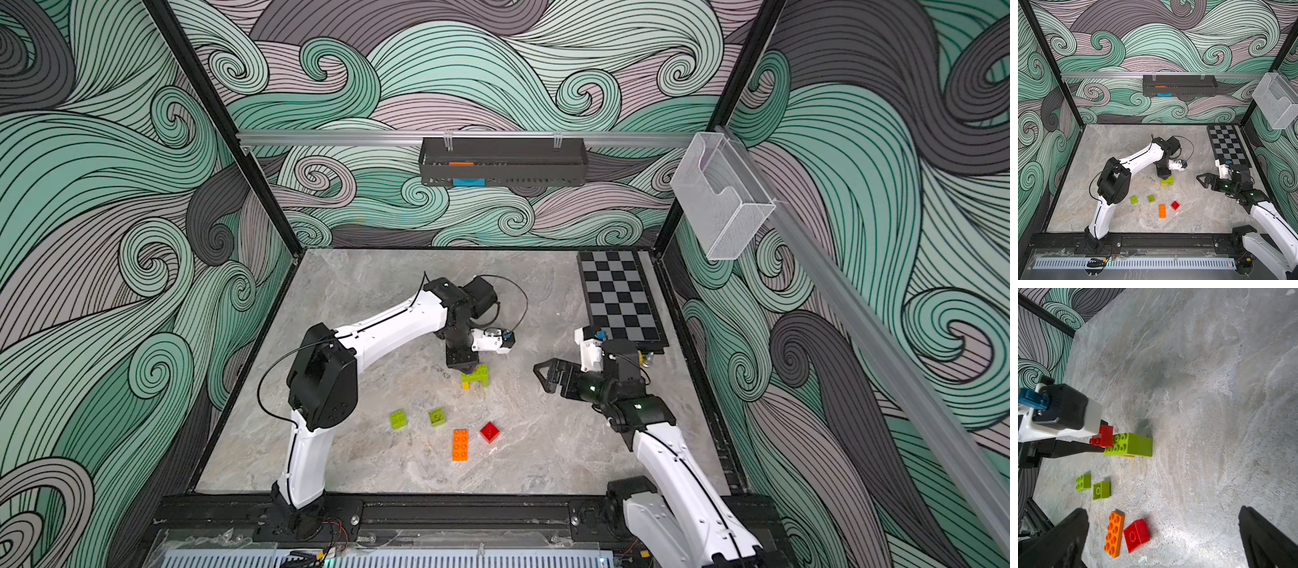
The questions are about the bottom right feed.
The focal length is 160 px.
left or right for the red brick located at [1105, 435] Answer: Left.
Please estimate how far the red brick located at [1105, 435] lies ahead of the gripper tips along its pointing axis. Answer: 15.6 centimeters.
